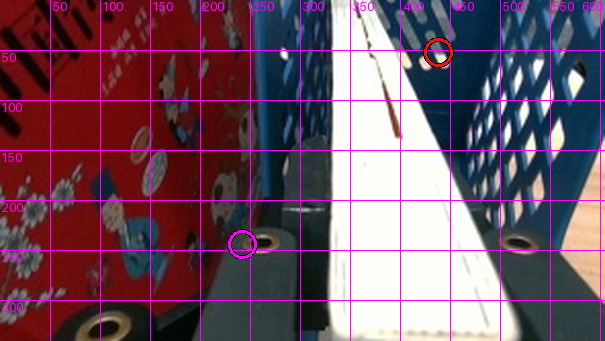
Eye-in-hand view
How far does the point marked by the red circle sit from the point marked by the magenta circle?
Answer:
20.2 cm
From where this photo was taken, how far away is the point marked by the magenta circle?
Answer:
7.5 cm
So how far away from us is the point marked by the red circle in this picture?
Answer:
24.0 cm
